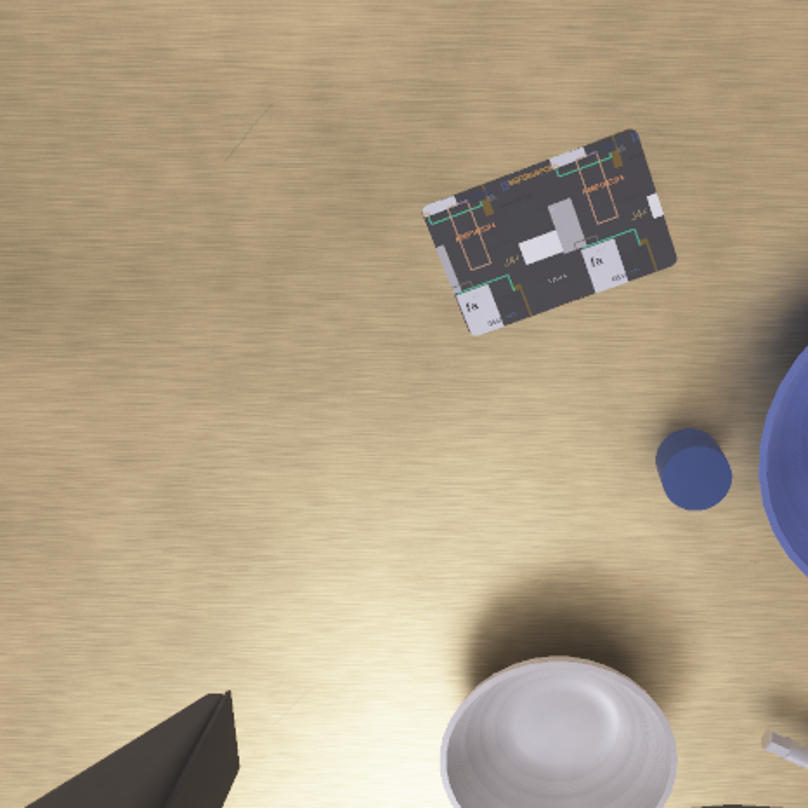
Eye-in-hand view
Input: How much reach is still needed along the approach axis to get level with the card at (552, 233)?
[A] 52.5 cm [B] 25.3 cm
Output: [B] 25.3 cm
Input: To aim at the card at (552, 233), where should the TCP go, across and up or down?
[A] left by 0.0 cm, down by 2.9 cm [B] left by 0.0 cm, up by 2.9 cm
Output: [B] left by 0.0 cm, up by 2.9 cm
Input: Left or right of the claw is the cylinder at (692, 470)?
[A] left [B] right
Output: [B] right
